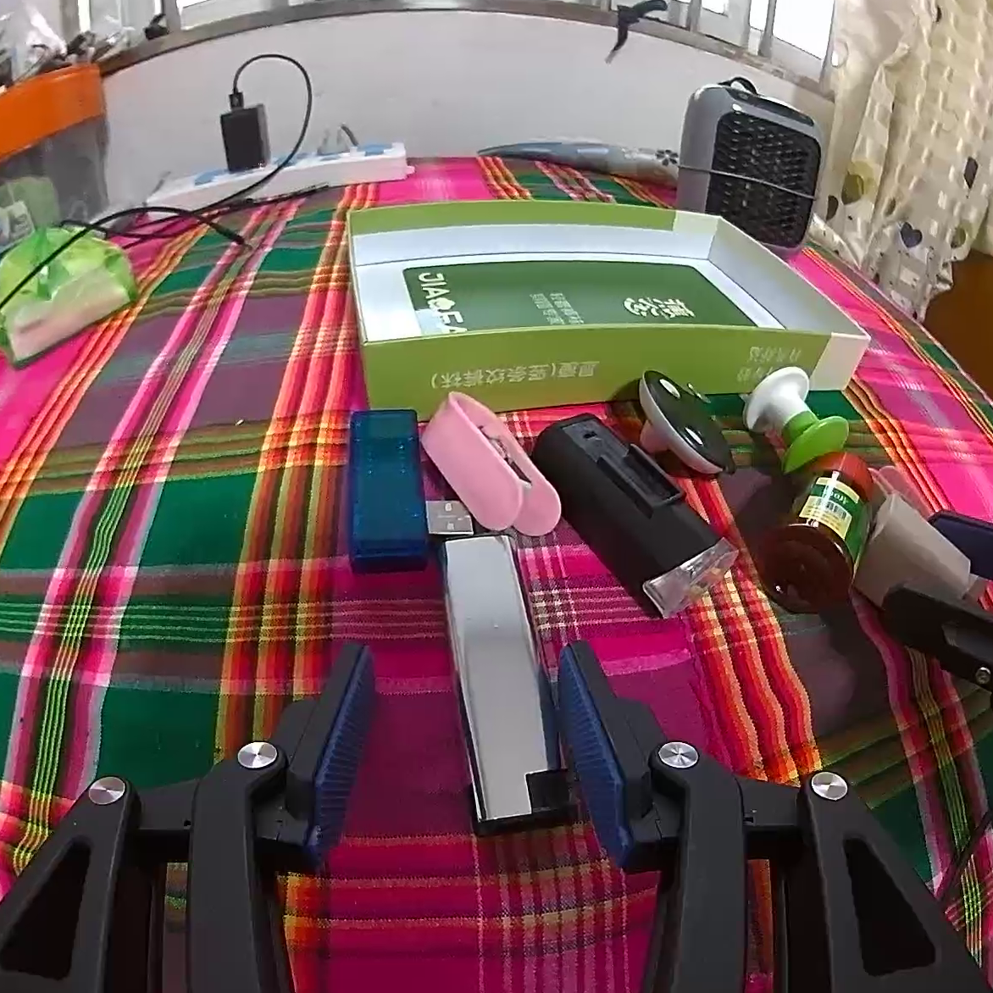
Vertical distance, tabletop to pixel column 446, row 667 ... 0.000 m
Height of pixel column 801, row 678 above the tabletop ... 0.000 m
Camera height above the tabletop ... 0.123 m
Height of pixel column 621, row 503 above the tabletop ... 0.019 m
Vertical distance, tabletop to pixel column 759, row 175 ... 0.070 m
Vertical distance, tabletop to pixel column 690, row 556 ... 0.020 m
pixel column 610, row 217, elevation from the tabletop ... 0.028 m
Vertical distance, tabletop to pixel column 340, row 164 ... 0.021 m
